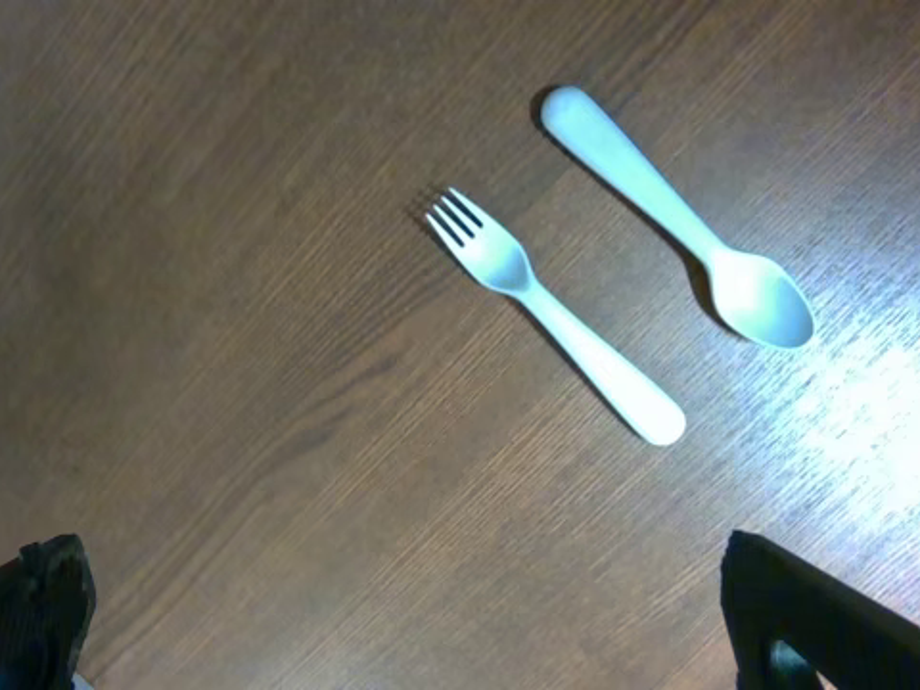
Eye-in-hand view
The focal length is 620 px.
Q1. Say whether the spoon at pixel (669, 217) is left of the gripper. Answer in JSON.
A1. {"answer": false}

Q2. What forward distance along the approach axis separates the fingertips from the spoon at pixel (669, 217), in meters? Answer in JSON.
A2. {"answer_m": 0.208}

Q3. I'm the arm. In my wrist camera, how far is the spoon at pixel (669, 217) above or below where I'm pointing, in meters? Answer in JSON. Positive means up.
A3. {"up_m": 0.006}

